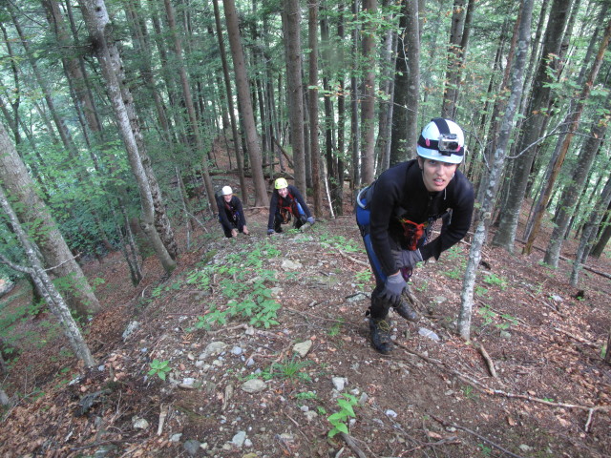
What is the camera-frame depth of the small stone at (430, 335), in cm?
395.5
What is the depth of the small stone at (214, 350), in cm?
383.2
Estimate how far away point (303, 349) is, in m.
3.730
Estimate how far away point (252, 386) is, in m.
3.256
